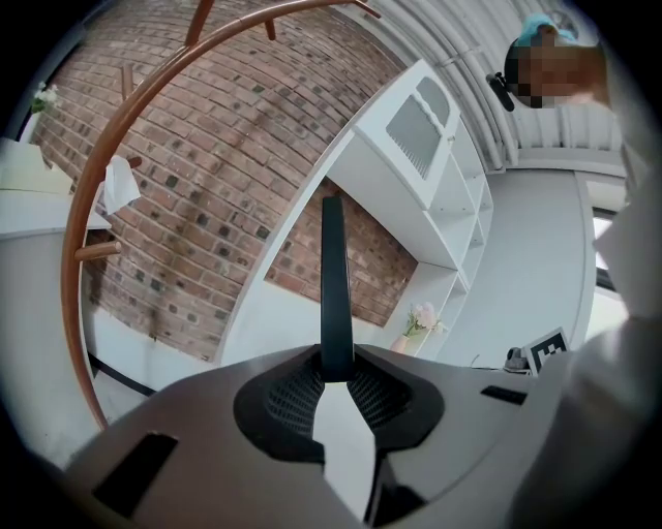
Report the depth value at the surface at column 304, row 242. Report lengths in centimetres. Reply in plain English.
Measured from the camera, the surface at column 304, row 242 is 59.9 centimetres away.
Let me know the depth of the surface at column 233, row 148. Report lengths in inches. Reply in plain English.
The surface at column 233, row 148 appears at a camera distance of 16.1 inches.
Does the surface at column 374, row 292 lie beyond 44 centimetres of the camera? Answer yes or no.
Yes.
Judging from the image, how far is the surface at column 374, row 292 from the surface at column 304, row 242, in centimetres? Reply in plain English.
The Euclidean distance from the surface at column 374, row 292 to the surface at column 304, row 242 measures 46.8 centimetres.
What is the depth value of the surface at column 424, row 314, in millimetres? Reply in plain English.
Relative to the camera, the surface at column 424, row 314 sits at a depth of 530 millimetres.
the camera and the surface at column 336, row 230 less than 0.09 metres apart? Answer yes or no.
No.
